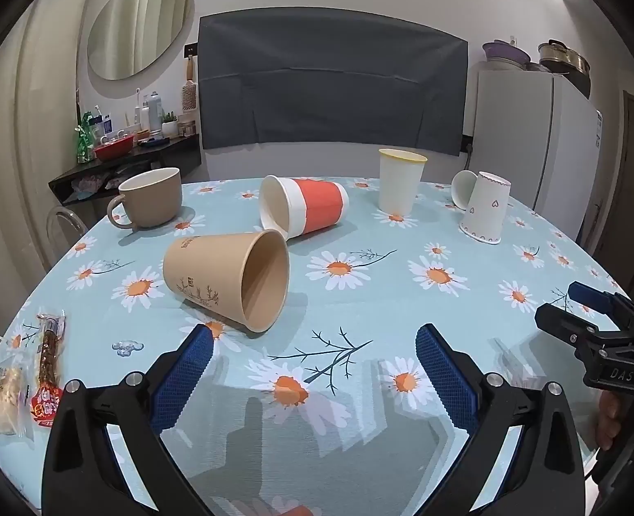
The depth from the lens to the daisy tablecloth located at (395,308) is 0.201 m.
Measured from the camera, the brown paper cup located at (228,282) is 0.143 m away.
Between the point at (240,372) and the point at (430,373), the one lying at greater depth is the point at (240,372).
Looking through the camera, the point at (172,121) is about 0.793 m away.
